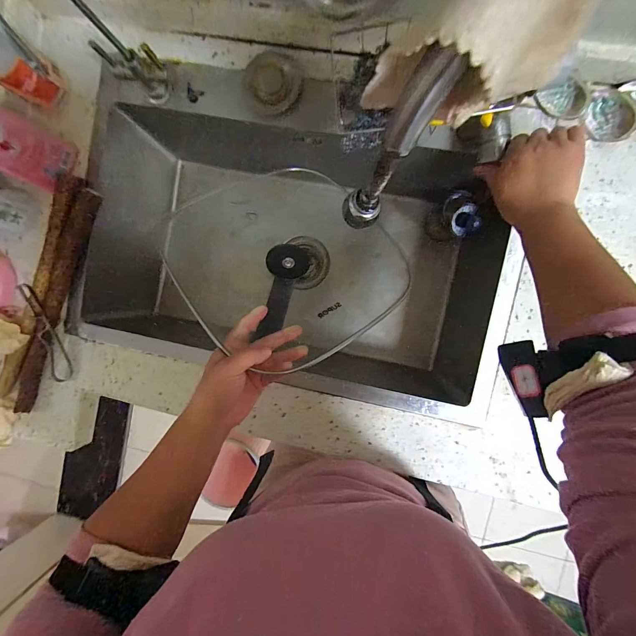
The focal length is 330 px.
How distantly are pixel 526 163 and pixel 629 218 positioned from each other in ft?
0.648

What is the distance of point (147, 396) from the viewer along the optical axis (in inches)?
21.08

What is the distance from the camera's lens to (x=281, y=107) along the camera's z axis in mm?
483

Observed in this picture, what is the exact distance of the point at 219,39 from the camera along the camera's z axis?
484 mm

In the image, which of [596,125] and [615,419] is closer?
[615,419]

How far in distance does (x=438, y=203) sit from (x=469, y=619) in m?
0.585

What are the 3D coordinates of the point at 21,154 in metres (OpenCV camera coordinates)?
(-0.410, -0.227, 0.453)

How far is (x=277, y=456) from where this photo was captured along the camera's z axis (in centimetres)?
55.4

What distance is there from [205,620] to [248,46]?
0.647 metres

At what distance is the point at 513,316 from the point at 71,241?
2.227 feet

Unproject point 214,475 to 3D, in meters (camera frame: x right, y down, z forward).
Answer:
(-0.376, 0.572, 1.189)

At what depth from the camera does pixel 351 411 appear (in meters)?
0.491

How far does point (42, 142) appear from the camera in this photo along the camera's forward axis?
467 mm

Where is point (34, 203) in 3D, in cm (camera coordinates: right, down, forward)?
(-44.5, -18.1, 51.3)

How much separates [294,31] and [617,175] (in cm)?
47.4

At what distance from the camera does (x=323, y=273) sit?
0.673 metres

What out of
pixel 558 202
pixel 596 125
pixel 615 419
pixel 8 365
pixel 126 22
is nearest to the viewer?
pixel 615 419

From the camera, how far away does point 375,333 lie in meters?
0.656

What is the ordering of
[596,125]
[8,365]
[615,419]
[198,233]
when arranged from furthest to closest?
[198,233], [8,365], [596,125], [615,419]

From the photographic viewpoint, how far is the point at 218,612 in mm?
196

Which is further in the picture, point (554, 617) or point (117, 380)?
point (117, 380)

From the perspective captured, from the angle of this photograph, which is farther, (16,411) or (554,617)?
(16,411)

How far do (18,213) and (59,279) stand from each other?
0.114 metres
